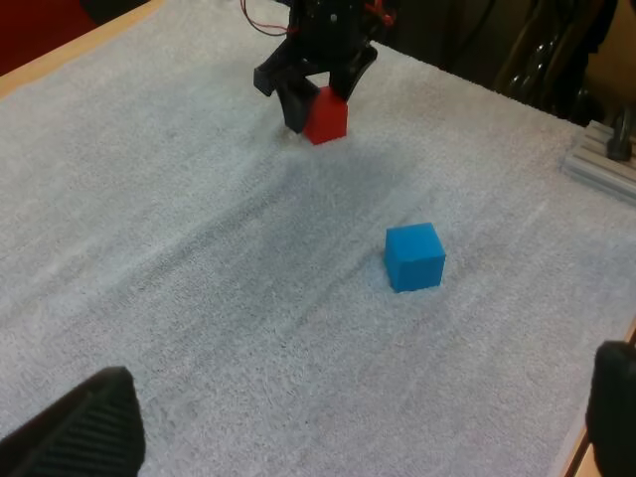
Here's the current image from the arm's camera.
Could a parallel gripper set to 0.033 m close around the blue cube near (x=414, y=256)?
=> No.
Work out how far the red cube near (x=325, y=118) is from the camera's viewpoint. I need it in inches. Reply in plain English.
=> The red cube near (x=325, y=118) has a depth from the camera of 24.4 in.
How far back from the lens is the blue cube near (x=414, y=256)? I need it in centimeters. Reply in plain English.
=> The z-distance from the camera to the blue cube near (x=414, y=256) is 48.8 cm.
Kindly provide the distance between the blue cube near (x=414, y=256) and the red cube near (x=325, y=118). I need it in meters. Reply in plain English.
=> Going straight from the blue cube near (x=414, y=256) to the red cube near (x=325, y=118) covers 0.206 m.
